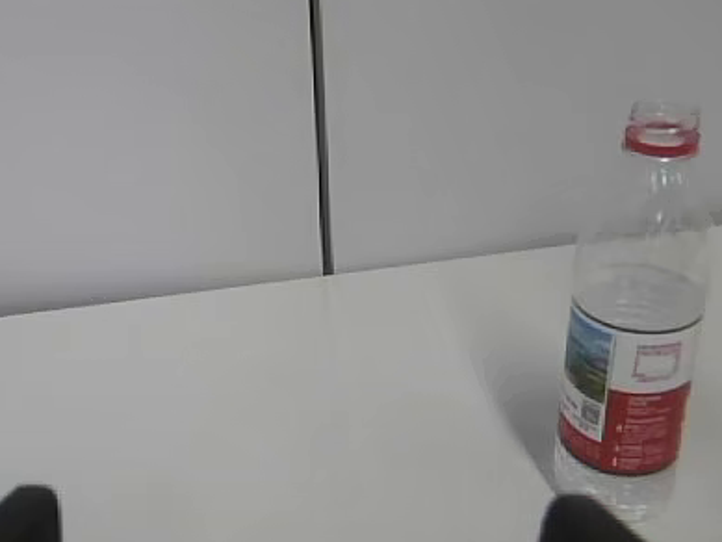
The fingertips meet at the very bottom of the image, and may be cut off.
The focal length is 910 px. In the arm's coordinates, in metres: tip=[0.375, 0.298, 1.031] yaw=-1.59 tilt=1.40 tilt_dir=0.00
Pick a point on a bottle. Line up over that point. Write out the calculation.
Bottle: at (637, 303)
Where the gripper would land: below the picture
Gap right in the picture ≈ 0.140 m
Gap up in the picture ≈ 0.268 m
Picture right, in the arm's axes = (cos(yaw), sin(yaw)) = (cos(-1.59), sin(-1.59)) = (-0.019, -1.000)
Picture up, in the arm's axes = (-sin(yaw), cos(yaw)) = (1.000, -0.019)
Move = gap right * picture right + gap up * picture up = 0.140 * (-0.019, -1.000) + 0.268 * (1.000, -0.019) = (0.265, -0.145) m
Goal = tip + move = (0.375, 0.298) + (0.265, -0.145) = (0.640, 0.153) m
Distance to move = sqrt(0.265^2 + (-0.145)^2) = 0.302 m
Lined up before the move (within 0.02 m)? 0.302 >= 0.02, so no
